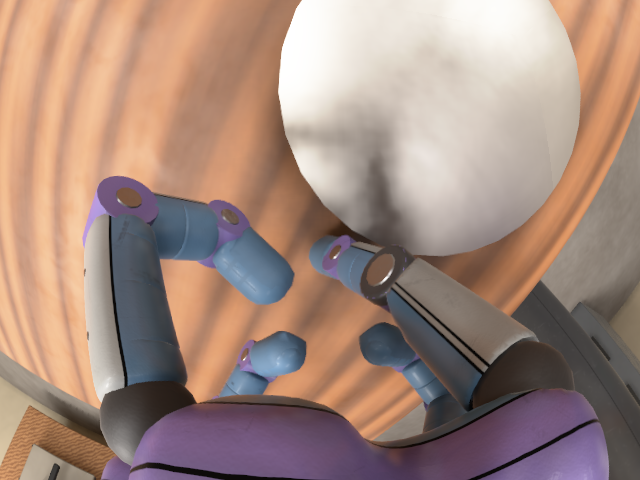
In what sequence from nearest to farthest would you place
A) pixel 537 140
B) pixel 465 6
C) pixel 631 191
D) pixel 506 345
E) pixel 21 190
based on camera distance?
pixel 506 345 < pixel 465 6 < pixel 537 140 < pixel 21 190 < pixel 631 191

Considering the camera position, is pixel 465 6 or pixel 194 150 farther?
pixel 194 150

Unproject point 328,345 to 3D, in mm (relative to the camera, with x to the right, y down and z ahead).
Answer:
(7, 81, 221)

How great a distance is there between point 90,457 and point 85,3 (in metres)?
2.966

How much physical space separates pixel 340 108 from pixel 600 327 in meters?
2.044

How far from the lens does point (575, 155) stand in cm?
15.2

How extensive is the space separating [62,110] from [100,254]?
14.7 cm

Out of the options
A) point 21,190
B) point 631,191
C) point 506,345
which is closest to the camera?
point 506,345

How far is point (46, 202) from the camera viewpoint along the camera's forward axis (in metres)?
0.150

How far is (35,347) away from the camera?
229 millimetres

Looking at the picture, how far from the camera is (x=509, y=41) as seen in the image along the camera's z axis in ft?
0.298

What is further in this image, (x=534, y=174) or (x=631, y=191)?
(x=631, y=191)

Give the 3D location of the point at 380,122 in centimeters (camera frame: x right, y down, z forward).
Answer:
(2.4, -4.6, 11.0)

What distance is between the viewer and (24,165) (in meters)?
0.134

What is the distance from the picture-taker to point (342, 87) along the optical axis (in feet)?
0.336

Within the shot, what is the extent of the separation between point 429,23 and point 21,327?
0.449 m

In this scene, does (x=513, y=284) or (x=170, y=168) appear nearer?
(x=170, y=168)

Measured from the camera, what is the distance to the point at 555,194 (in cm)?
16.6

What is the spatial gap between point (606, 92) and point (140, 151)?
0.315m

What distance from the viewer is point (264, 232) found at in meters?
0.171

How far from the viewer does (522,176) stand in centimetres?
12.2

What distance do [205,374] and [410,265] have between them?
22.6cm

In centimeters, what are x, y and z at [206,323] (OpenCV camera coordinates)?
(-8.4, 6.2, 20.5)
